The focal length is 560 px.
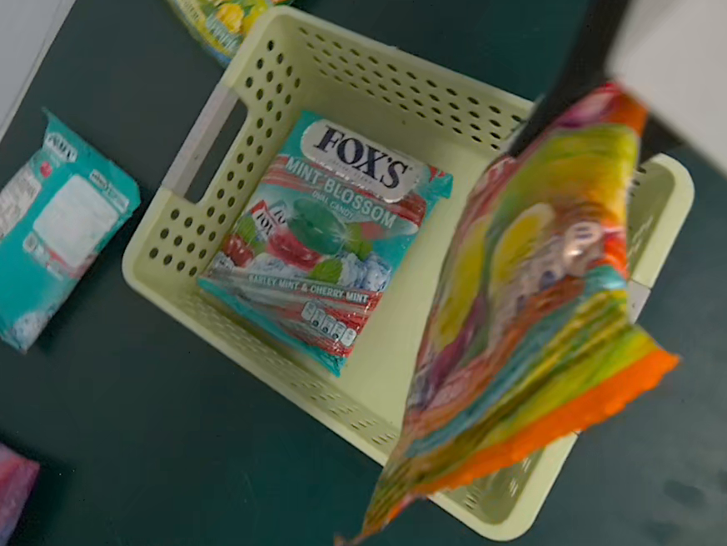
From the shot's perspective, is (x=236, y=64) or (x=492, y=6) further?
(x=492, y=6)

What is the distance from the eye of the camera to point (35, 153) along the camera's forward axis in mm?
513

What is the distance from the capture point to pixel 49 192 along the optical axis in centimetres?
47.7

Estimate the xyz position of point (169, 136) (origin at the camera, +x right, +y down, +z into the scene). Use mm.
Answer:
(-170, -112, 486)

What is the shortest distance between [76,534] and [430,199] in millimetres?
364

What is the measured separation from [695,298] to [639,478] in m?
0.111

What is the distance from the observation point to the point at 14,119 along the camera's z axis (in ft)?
1.766

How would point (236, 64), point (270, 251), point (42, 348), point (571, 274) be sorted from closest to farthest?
point (571, 274), point (236, 64), point (270, 251), point (42, 348)

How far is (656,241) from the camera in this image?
289mm

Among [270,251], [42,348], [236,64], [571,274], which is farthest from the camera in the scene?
[42,348]

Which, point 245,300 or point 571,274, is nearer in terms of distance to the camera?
point 571,274

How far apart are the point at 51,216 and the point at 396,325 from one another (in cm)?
30.9

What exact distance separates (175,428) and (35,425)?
134 mm

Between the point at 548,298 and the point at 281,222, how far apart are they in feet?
1.049

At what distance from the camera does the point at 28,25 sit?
532 millimetres

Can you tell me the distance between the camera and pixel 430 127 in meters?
0.408

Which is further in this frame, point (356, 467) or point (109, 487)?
point (109, 487)

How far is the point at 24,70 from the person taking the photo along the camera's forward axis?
54.6cm

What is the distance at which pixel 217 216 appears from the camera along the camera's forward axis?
0.427m

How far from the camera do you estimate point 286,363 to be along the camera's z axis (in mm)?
380

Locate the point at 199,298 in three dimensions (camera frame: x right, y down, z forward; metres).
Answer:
(-0.126, 0.018, 0.426)

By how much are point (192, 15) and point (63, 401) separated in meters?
0.325

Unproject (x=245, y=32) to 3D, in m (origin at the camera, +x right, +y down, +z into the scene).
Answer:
(-0.098, -0.186, 0.463)
